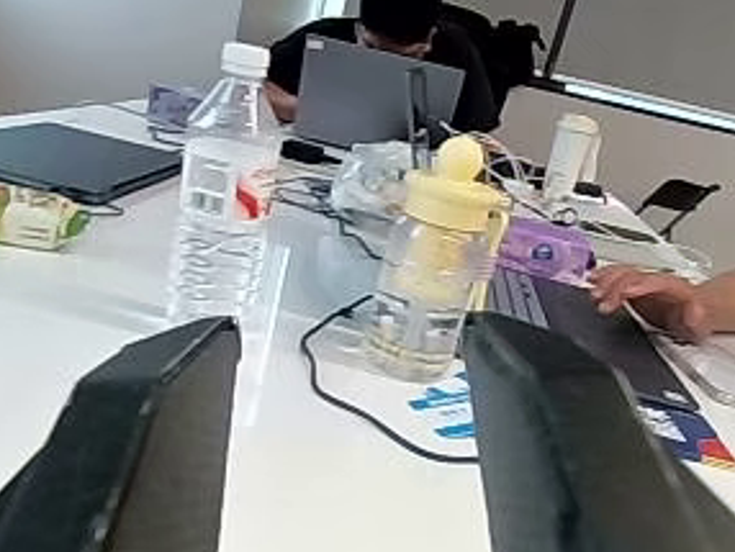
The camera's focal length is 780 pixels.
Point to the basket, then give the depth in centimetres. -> I don't see the basket anywhere in the frame.
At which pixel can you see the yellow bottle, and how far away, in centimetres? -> (435,252), 67 cm
